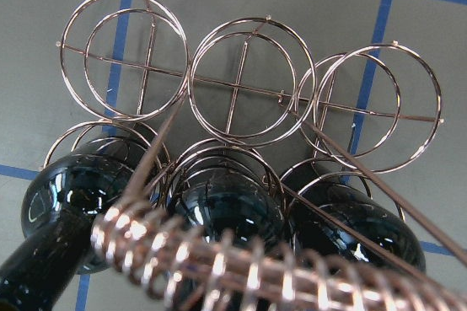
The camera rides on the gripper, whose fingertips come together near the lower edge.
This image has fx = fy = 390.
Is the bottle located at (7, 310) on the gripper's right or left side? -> Left
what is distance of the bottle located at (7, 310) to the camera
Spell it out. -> Thirteen centimetres
